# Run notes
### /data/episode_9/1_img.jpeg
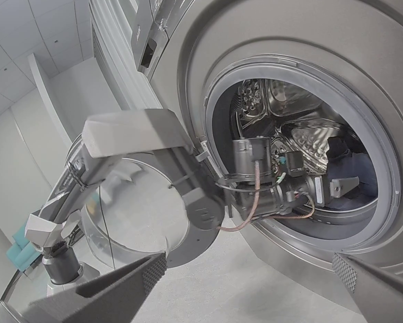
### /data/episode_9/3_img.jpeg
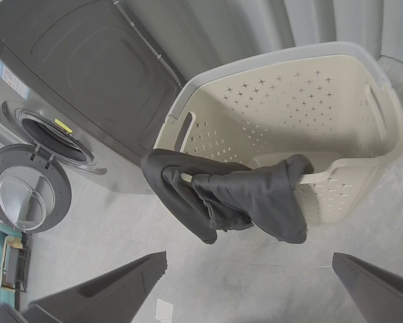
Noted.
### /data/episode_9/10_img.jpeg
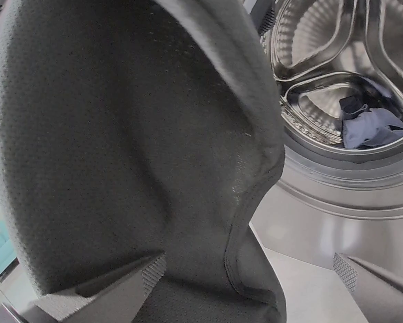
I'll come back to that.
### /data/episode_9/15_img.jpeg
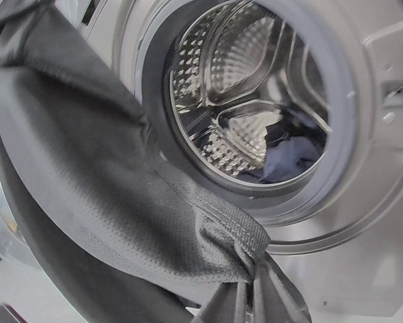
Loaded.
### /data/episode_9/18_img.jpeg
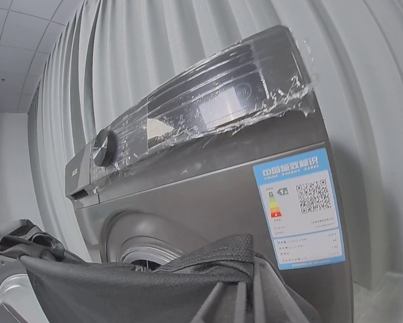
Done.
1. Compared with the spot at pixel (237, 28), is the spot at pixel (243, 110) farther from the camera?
No
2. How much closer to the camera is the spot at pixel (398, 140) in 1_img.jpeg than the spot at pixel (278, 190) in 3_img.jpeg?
113mm
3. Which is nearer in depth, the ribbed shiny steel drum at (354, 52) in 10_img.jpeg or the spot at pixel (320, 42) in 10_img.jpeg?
The ribbed shiny steel drum at (354, 52) in 10_img.jpeg
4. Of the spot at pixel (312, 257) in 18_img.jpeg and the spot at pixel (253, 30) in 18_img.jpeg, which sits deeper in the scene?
The spot at pixel (253, 30) in 18_img.jpeg
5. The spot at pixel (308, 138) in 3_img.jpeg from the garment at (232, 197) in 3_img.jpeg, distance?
About 350mm
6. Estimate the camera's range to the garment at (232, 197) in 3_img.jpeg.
About 260mm
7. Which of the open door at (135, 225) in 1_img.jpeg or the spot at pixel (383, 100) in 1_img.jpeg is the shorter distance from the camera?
The spot at pixel (383, 100) in 1_img.jpeg
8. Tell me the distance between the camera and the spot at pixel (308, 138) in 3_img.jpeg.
About 456mm
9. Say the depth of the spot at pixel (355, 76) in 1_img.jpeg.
About 94mm
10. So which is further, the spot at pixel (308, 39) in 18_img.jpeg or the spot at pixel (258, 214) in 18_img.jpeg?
The spot at pixel (308, 39) in 18_img.jpeg
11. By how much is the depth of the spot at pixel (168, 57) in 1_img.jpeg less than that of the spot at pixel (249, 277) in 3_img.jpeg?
151mm
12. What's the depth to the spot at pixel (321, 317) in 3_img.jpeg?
About 278mm
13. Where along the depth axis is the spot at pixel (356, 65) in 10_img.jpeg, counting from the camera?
About 298mm
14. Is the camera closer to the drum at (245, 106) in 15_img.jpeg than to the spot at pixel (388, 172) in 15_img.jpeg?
No
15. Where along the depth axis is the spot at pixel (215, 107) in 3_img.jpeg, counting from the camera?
About 452mm
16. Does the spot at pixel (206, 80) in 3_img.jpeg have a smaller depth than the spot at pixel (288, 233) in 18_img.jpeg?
No
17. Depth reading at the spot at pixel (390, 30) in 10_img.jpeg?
About 195mm
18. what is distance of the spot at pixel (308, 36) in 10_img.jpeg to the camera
About 363mm
